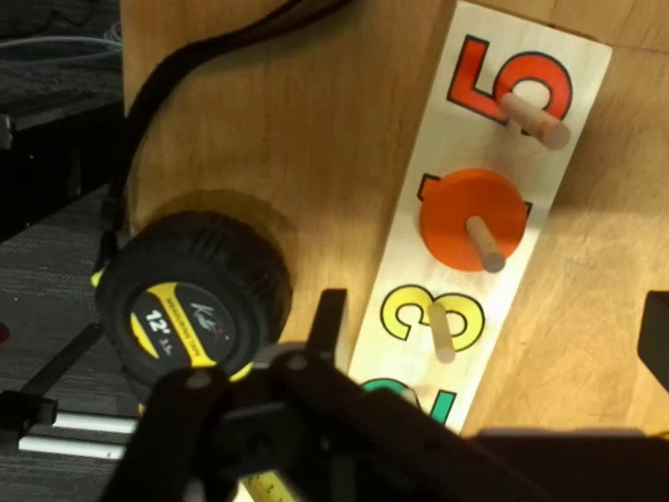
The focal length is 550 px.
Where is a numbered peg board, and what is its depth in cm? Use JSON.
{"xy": [489, 153], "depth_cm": 20.0}
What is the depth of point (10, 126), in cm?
34.6
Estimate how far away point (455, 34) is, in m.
0.186
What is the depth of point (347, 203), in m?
0.212
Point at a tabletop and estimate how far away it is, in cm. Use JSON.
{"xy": [661, 210], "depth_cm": 21.3}
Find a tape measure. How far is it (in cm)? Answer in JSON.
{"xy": [197, 296], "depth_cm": 18.4}
